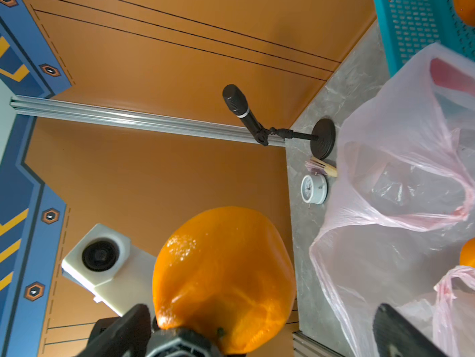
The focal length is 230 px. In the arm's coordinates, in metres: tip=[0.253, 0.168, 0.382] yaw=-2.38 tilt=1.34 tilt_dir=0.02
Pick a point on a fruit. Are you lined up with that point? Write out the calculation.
Fruit: at (224, 275)
Spot straight below the gripper: right of the picture
Gap right in the picture ≈ -0.016 m
Gap up in the picture ≈ 0.014 m
Picture right, in the arm's axes = (cos(yaw), sin(yaw)) = (cos(-2.38), sin(-2.38)) = (-0.724, -0.690)
Picture up, in the arm's axes = (-sin(yaw), cos(yaw)) = (0.690, -0.724)
Move = gap right × picture right + gap up × picture up = -0.016 × (-0.724, -0.690) + 0.014 × (0.690, -0.724) = (0.021, 0.001) m
Goal = tip + move = (0.253, 0.168) + (0.021, 0.001) = (0.274, 0.169) m
Length of the move = √(0.021² + 0.001²) = 0.021 m
Lined up (within 0.02 m)? 0.021 ≥ 0.02, so no
